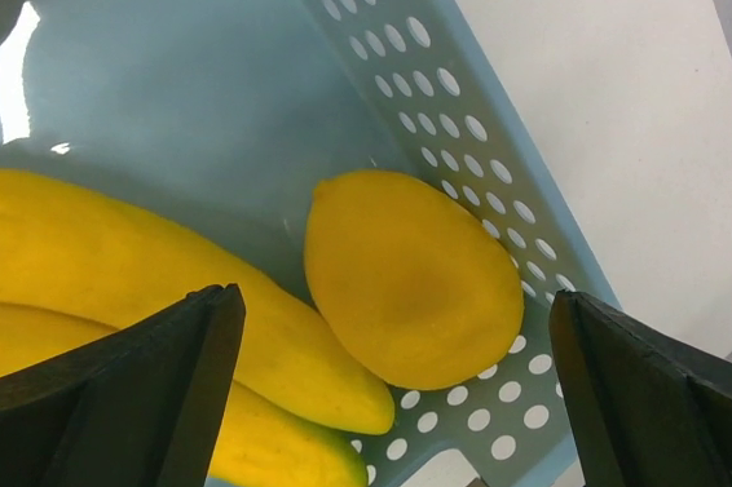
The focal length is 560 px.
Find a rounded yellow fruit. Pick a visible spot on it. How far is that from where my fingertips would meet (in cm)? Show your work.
Where the fingertips would meet: at (394, 298), depth ~ 14.9 cm
Rounded yellow fruit: at (411, 275), depth ~ 17.4 cm
Forward = object depth - fingertip depth = 17.4 - 14.9 = 2.5 cm
Right of the fingertips ~ 0.5 cm
Down from the fingertips ~ -0.4 cm
Total distance = sqrt(forward**2 + right**2 + down**2) = sqrt(2.5**2 + 0.5**2 + (-0.4)**2) = 2.6 cm
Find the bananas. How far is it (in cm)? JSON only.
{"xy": [56, 243], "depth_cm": 15.0}
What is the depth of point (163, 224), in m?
0.175
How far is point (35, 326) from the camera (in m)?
0.152
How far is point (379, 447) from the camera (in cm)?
20.7
